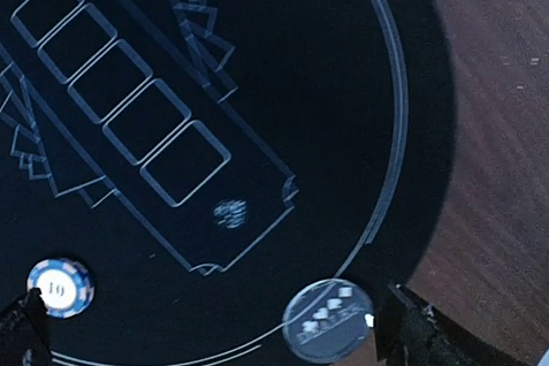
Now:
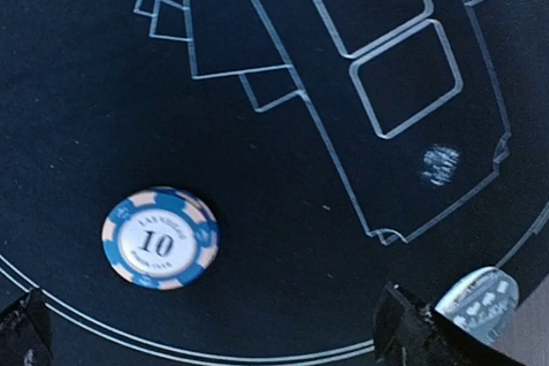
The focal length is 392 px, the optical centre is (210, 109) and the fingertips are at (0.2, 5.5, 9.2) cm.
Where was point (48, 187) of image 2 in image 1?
out of view
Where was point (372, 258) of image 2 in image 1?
[201, 285]
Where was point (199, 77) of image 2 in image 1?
[58, 195]
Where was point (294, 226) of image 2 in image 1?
[136, 270]
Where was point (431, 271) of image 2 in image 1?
[261, 289]
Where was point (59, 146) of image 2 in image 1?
[0, 244]
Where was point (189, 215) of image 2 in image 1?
[68, 270]
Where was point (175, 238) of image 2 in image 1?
[64, 284]
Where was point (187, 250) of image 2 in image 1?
[72, 291]
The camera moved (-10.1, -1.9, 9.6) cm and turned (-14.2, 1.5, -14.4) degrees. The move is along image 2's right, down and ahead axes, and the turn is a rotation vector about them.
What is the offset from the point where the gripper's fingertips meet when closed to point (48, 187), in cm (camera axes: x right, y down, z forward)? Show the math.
Match in image 1: out of view, so can't triangulate
Depth by eye: about 13.9 cm
Right of the camera: about -6.2 cm
Down from the camera: about 2.9 cm
From the fingertips = (right, down, depth) - fingertips = (-6.2, 2.9, 13.9) - (0.2, 5.5, 9.2) = (-6.4, -2.6, 4.7) cm
Between the fingers? no
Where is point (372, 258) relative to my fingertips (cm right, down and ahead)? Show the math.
Match in image 1: (201, 285)
Lens distortion: too large to triangulate
Depth by eye: about 15.2 cm
Right of the camera: about 7.0 cm
Down from the camera: about 6.5 cm
From the fingertips = (right, down, depth) - fingertips = (7.0, 6.5, 15.2) - (0.2, 5.5, 9.2) = (6.8, 1.0, 6.0) cm
Between the fingers? no
